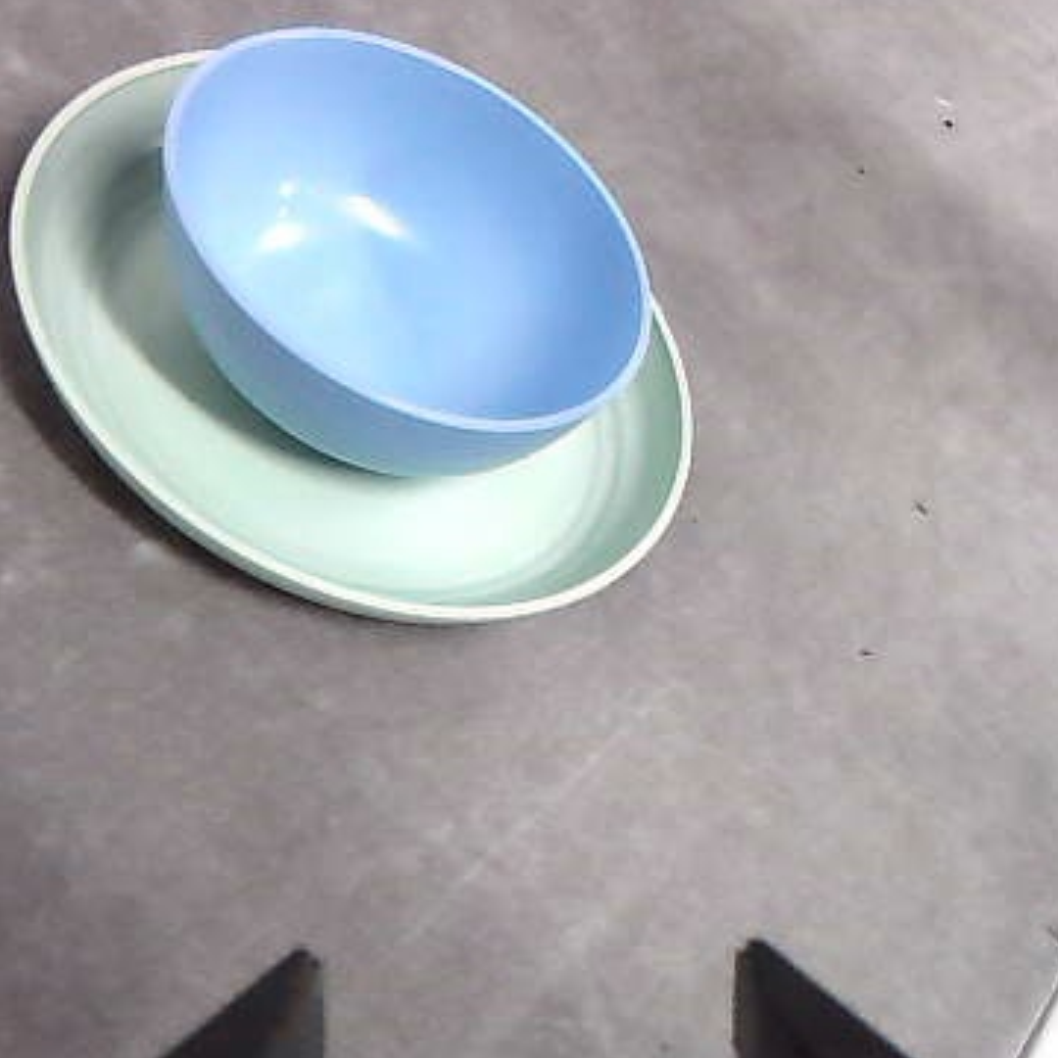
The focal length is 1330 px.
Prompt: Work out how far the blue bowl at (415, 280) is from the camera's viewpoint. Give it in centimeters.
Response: Approximately 41.5cm.

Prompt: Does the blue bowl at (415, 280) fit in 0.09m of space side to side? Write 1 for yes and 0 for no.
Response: 0

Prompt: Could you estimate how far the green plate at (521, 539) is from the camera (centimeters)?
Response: Maybe 39.1cm.

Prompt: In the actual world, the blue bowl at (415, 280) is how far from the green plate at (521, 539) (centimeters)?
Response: Around 9.2cm, point to point.

